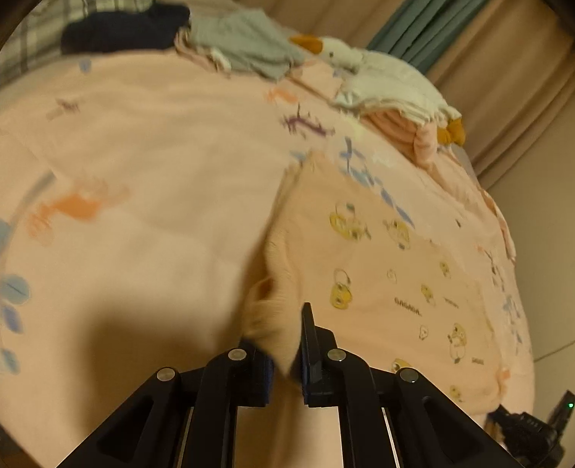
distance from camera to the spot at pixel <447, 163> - 580 mm
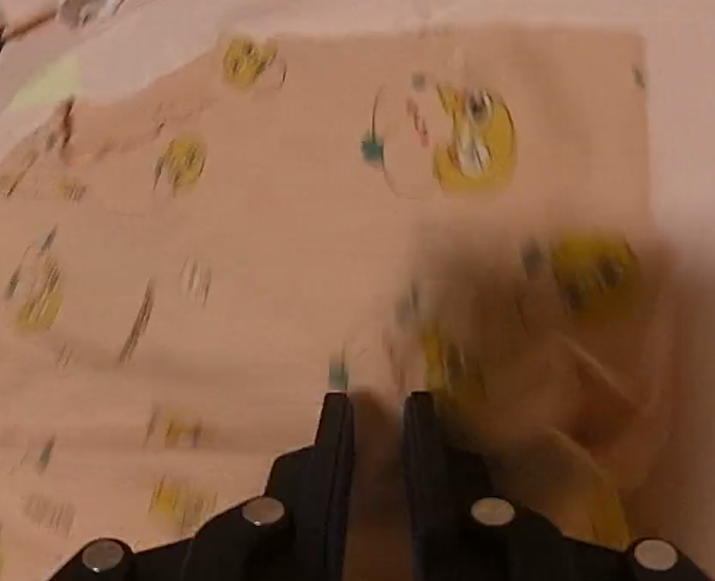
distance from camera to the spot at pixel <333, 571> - 72 mm
